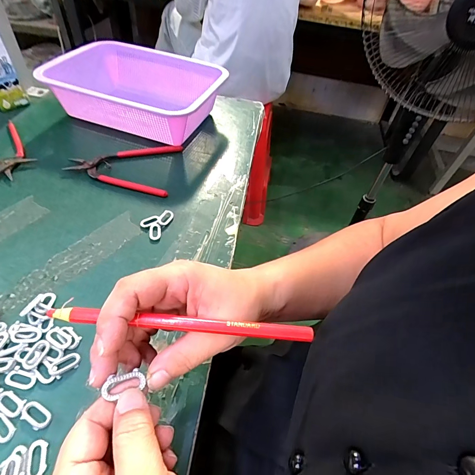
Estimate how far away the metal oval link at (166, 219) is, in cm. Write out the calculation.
Opposite edges: (159, 224), (172, 212)
Actual size across the line of sight ≈ 2.3 cm
Apparent size = √((172 − 159)² + (224 − 212)²) = 18 px
Focal length ≈ 310 px
Distance from the camera = focal length × actual size / apparent size = 310 × 2.3 / 18 = 39.6 cm
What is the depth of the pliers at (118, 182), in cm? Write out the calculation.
Opposite edges: (62, 168), (168, 194)
Actual size across the line of sight ≈ 16.2 cm
Apparent size = √((168 − 62)² + (194 − 168)²) = 109 px
Distance from the camera = focal length × actual size / apparent size = 310 × 16.2 / 109 = 46.1 cm
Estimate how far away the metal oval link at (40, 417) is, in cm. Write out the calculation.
Opposite edges: (23, 406), (48, 424)
Actual size across the line of sight ≈ 2.4 cm
Apparent size = √((48 − 23)² + (424 − 406)²) = 31 px
Distance from the camera = focal length × actual size / apparent size = 310 × 2.4 / 31 = 24.0 cm
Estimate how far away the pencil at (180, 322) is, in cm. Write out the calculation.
Opposite edges: (47, 312), (313, 335)
Actual size across the line of sight ≈ 16.6 cm
Apparent size = √((313 − 47)² + (335 − 312)²) = 267 px
Distance from the camera = focal length × actual size / apparent size = 310 × 16.6 / 267 = 19.3 cm
